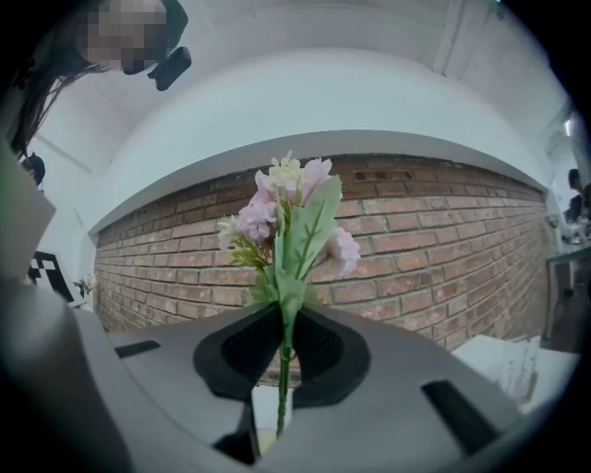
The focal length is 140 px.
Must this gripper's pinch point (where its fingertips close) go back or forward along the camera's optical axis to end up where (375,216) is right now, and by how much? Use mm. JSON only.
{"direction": "forward", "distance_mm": 261}

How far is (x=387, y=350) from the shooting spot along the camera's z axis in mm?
40

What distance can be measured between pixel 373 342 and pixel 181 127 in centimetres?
75.8

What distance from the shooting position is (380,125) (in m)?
0.288

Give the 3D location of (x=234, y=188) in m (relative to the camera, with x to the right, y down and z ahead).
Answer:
(-0.204, -0.171, 0.474)

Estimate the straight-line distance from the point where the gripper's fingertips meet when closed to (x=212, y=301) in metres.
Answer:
0.389

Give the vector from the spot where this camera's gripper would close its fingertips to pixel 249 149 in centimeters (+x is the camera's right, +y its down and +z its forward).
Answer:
(-10.6, -29.7, 24.1)

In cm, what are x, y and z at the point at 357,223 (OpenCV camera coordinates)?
(19.2, -3.7, 37.2)

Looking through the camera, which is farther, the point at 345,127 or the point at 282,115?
the point at 282,115

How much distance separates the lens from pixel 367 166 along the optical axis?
1.347 feet

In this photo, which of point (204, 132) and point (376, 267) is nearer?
point (376, 267)

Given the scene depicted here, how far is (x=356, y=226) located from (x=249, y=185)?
37.6cm

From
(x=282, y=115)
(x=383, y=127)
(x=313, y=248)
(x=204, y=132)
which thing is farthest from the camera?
(x=204, y=132)

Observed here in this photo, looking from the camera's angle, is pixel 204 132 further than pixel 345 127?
Yes

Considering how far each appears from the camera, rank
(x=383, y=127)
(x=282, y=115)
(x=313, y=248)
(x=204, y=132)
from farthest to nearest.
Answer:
(x=204, y=132) > (x=282, y=115) > (x=383, y=127) > (x=313, y=248)

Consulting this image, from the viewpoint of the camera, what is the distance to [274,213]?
0.107 meters

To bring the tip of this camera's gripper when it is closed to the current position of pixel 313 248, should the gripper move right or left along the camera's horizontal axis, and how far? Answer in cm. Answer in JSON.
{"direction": "right", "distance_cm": 2.3}

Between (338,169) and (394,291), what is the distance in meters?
0.405

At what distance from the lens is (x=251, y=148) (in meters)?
0.347

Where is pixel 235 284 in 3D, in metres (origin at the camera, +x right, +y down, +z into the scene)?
(-0.162, 0.141, 0.382)

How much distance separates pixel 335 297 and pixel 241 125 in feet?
1.900

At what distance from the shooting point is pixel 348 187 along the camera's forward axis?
40.4 centimetres

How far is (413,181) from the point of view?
372mm

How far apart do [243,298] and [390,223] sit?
0.477 m

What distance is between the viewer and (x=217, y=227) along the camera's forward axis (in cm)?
44.2

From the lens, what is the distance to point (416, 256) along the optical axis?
31.7cm

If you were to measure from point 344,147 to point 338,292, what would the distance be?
412 millimetres
